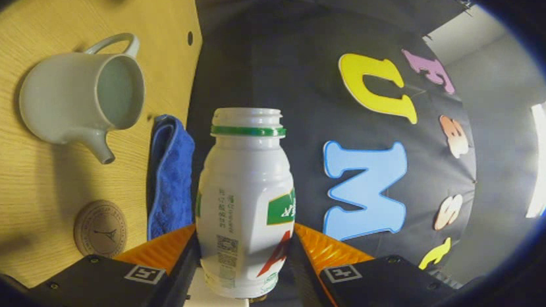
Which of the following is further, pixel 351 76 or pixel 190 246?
pixel 351 76

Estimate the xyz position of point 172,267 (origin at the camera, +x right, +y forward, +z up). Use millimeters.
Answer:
(-44, 78, -59)

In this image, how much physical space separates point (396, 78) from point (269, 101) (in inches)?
20.90

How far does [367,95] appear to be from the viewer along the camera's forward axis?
25.20 inches

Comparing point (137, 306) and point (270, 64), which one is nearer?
point (137, 306)

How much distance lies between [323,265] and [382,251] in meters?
0.574

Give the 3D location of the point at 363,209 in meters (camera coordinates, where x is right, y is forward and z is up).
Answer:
(0.241, 0.516, -0.159)

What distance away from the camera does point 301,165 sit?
528 millimetres

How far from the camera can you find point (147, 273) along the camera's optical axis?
62 mm

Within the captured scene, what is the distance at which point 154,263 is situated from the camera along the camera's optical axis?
0.078 m

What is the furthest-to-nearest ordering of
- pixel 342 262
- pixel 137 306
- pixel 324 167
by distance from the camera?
pixel 324 167 > pixel 342 262 > pixel 137 306

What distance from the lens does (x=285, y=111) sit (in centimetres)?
57.4

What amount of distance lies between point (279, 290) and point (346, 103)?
60.3cm

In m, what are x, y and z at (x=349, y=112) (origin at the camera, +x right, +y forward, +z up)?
(0.228, 0.603, 0.138)

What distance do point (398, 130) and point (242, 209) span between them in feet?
2.229

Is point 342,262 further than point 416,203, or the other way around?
point 416,203

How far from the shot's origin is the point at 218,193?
10.0cm

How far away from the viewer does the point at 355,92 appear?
0.634 metres

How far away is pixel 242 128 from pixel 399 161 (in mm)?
619

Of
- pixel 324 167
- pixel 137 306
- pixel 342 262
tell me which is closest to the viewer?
pixel 137 306

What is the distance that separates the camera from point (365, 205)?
51.7 cm

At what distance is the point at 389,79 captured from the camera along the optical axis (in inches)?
26.96

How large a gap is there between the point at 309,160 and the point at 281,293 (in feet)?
1.245
